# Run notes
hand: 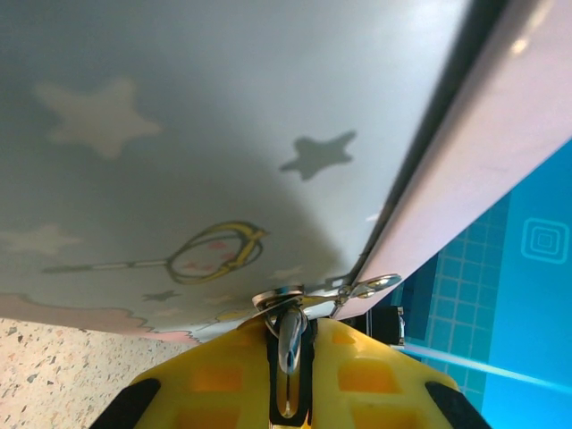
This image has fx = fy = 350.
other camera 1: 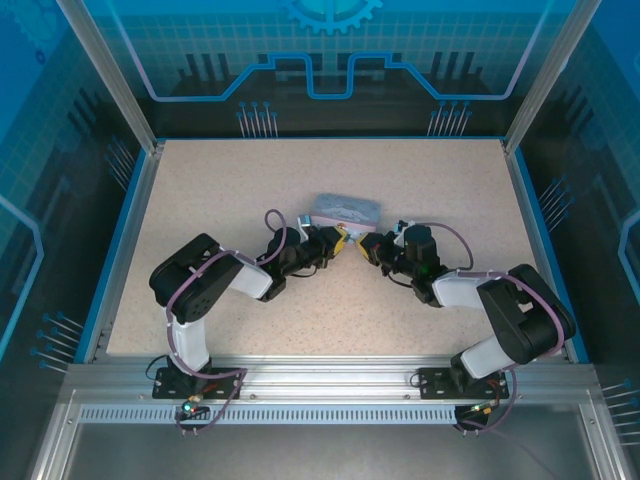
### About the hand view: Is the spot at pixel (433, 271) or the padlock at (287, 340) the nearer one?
The padlock at (287, 340).

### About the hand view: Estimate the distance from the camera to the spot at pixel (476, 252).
About 25 in.

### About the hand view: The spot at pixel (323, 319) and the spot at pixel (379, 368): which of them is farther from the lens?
The spot at pixel (323, 319).

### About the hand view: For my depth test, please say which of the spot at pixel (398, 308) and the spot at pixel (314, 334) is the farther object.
The spot at pixel (398, 308).

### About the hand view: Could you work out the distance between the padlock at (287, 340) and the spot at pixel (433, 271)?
About 25 in.

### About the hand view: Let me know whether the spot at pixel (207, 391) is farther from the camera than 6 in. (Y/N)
N.

